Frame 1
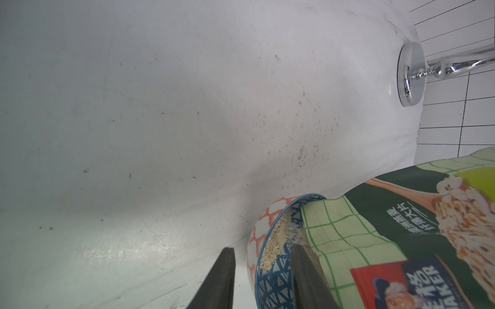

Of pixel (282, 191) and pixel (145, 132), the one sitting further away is pixel (282, 191).
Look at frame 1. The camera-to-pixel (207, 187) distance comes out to 164mm.
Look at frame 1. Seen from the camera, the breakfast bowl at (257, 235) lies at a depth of 149mm.
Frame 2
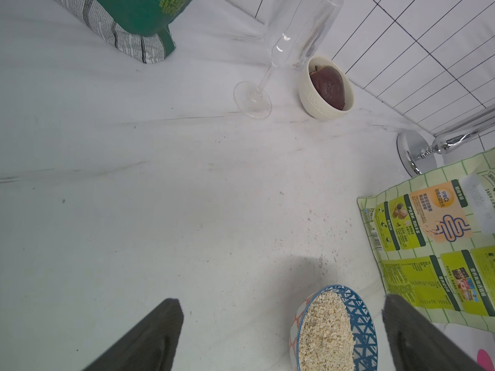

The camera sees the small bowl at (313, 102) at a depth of 349mm.
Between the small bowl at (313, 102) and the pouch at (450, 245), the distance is 284mm.
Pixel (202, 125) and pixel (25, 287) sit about 220mm from each other.
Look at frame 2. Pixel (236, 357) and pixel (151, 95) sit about 305mm from each other.
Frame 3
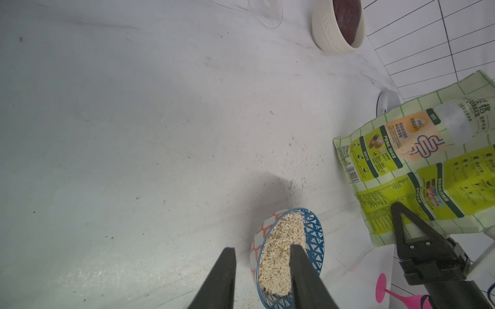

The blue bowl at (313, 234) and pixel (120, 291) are 226mm apart.
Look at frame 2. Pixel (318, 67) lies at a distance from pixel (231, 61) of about 154mm.
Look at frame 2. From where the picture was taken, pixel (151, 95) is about 281mm away.
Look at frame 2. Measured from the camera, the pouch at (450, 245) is 259mm away.
